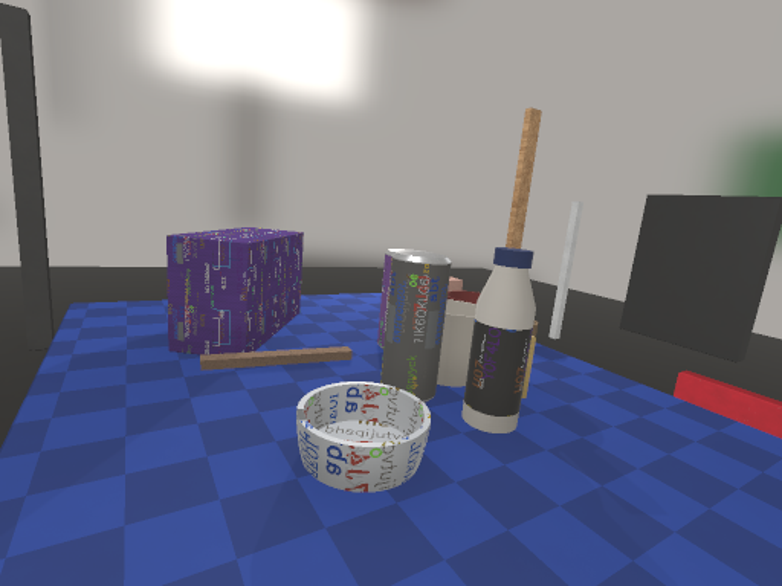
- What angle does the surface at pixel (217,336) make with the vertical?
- 0°
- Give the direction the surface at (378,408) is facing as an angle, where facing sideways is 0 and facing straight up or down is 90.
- 9°
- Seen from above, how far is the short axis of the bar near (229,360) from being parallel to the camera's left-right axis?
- 65°
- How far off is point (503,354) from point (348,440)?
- 134 mm
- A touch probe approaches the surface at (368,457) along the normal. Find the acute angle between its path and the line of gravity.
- 87°
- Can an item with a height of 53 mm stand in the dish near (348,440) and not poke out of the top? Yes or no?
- no
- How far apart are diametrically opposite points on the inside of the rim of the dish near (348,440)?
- 83 mm
